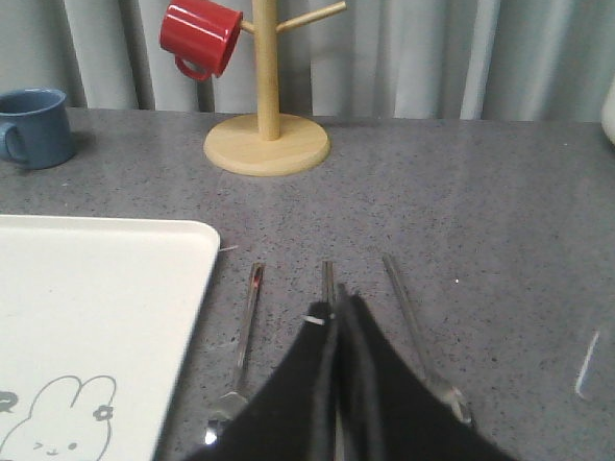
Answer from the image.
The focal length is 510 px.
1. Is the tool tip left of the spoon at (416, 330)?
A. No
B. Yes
B
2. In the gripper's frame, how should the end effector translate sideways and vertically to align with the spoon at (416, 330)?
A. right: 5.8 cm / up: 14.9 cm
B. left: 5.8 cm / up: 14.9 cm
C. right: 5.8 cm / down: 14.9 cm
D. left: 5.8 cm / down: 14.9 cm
C
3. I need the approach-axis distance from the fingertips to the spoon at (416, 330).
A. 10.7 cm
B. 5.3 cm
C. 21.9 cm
C
